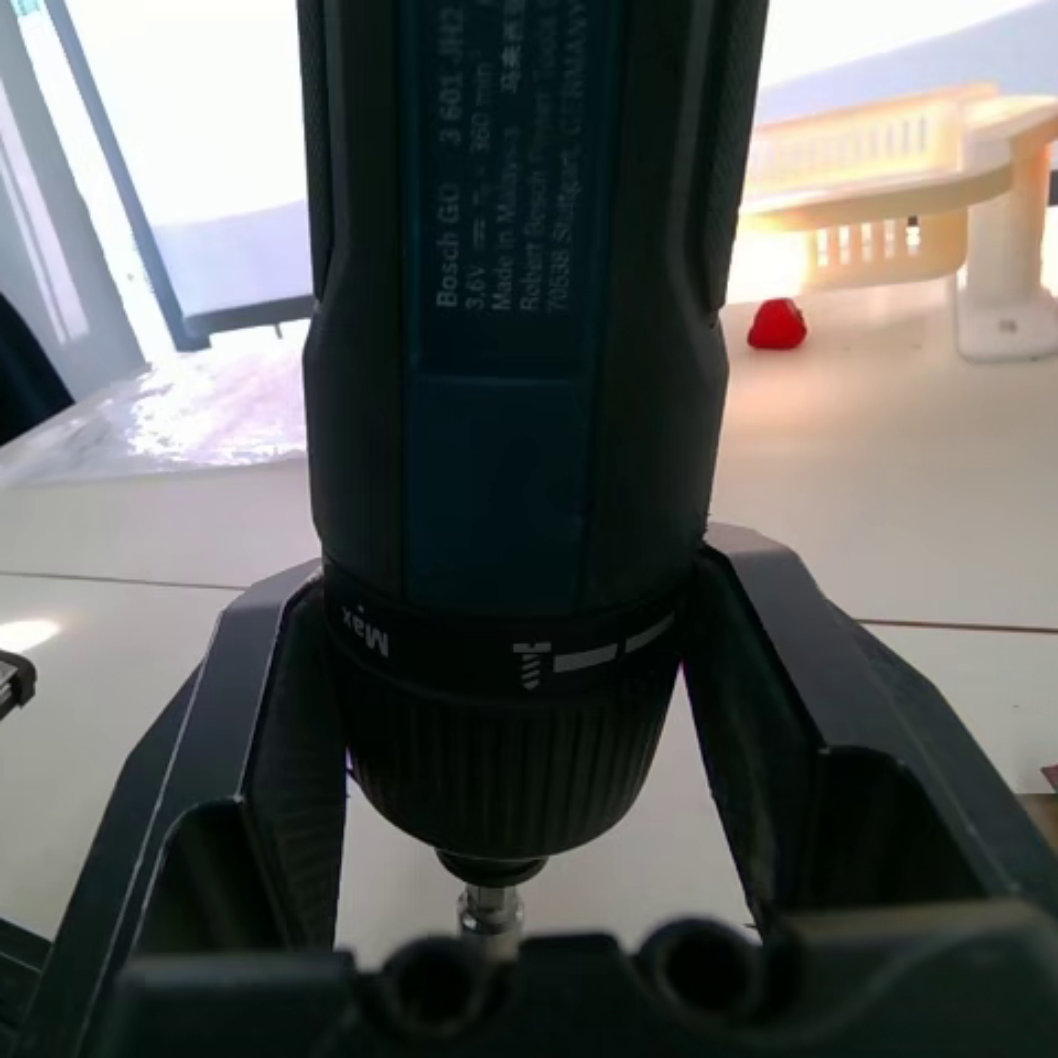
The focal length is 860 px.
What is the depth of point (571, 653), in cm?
7.5
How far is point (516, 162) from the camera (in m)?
0.060
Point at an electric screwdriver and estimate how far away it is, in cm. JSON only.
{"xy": [527, 164], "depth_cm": 6.0}
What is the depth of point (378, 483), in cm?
7.2
